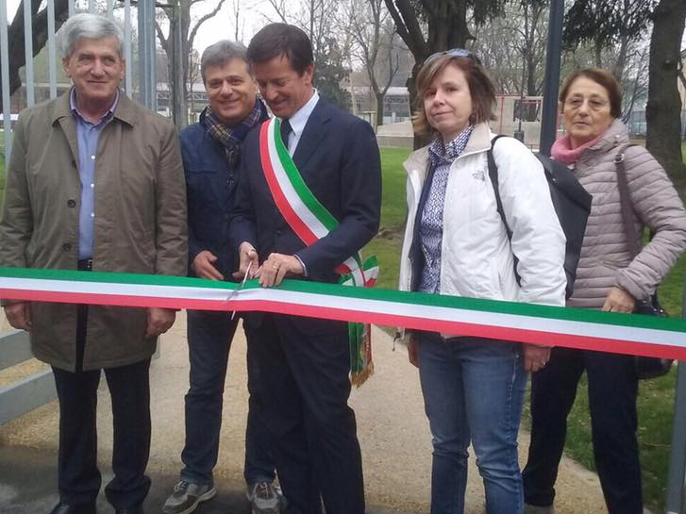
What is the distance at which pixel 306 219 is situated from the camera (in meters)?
2.97

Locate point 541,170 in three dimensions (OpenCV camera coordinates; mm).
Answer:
(625, -274, 2634)

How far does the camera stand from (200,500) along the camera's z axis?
3.75 metres

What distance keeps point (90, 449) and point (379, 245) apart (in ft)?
25.4

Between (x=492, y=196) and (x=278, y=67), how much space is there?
0.87 meters

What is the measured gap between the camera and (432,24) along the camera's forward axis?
10.0m

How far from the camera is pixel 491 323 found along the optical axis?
2554mm

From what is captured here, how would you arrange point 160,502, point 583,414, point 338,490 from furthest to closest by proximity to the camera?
point 583,414, point 160,502, point 338,490

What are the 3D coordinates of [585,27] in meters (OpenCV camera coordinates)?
(3.79, -3.59, 13.00)

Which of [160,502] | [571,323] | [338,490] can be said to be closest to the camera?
[571,323]

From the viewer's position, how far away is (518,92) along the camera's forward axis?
41.2 m

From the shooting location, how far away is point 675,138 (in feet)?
37.1

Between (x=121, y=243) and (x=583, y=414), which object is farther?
(x=583, y=414)

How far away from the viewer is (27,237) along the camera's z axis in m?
3.32

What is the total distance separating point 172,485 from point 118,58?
1981mm

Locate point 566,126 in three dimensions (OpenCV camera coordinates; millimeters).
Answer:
(835, -486, 3112)

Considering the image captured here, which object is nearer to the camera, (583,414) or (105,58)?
(105,58)

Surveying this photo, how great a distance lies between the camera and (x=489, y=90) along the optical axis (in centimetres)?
278

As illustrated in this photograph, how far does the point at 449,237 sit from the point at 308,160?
1.95 feet

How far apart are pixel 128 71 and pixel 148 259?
2139mm

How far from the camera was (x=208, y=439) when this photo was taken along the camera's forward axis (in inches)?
145

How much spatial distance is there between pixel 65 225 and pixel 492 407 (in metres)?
1.69

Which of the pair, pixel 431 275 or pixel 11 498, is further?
pixel 11 498
